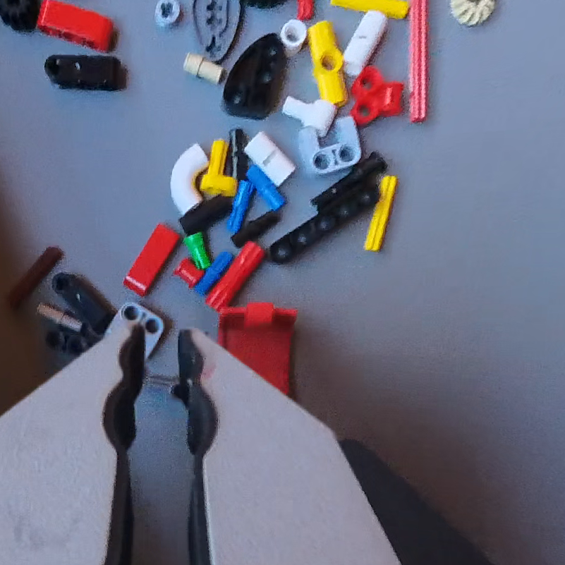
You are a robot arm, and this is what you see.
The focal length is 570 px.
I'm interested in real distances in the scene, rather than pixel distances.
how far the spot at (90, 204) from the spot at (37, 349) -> The distance is about 5.2 centimetres.
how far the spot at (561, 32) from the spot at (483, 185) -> The distance is about 5.0 centimetres.
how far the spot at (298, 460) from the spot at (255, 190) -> The distance is about 12.0 centimetres.
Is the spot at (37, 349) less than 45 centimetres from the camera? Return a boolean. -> true
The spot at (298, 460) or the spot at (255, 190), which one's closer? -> The spot at (298, 460).
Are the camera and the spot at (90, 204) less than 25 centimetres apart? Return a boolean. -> true
